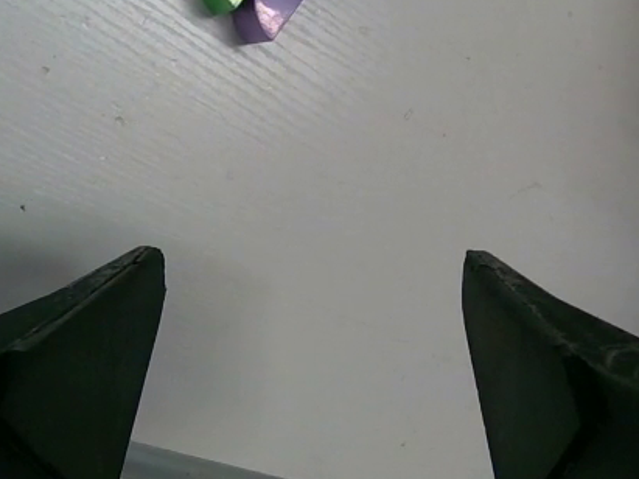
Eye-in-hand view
Input: Going by depth from the camera, is the point at (275, 344) the nearer one relative to the point at (622, 209)?
Output: Yes
Input: Is the point at (495, 112) in excess of 700 millimeters from the lens?
Output: No
Input: Is the point at (457, 464) out past 200 millimeters from the camera?
Output: Yes
Input: Could you figure out which of the point at (394, 131) and the point at (27, 45) is farther away?
Output: The point at (394, 131)
Input: Now find how far the point at (275, 344) is from the point at (193, 266).
Output: 61 millimeters
Input: I want to know how far the point at (193, 266) is from the camera.
Output: 286 millimeters
